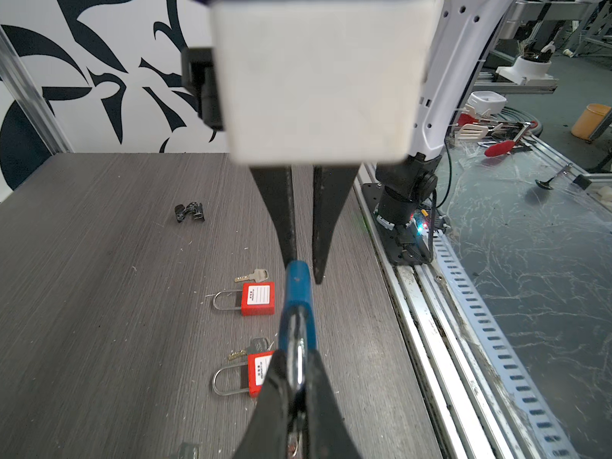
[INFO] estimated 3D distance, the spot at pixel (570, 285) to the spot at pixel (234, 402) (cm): 52.5
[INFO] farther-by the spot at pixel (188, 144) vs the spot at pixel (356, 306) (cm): 29.6
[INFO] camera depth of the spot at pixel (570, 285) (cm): 42.7
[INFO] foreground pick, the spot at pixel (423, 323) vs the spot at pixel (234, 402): spot at pixel (234, 402)
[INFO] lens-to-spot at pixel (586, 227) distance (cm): 52.0
